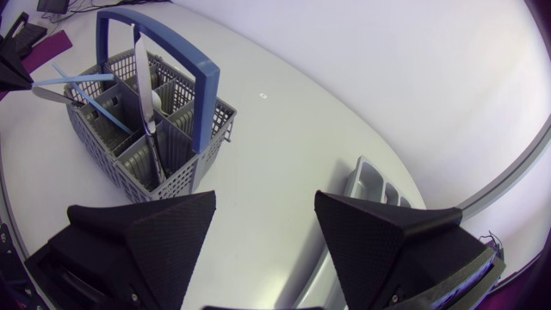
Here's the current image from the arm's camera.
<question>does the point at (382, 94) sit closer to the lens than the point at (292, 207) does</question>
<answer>no</answer>
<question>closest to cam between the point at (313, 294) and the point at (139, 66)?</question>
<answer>the point at (139, 66)</answer>
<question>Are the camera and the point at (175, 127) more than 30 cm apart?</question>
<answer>no</answer>
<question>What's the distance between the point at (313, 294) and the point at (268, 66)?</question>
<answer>61.2 cm</answer>
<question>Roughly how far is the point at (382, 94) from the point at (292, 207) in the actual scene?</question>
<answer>52.7 cm</answer>
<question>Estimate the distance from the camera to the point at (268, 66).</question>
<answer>59.7 cm</answer>
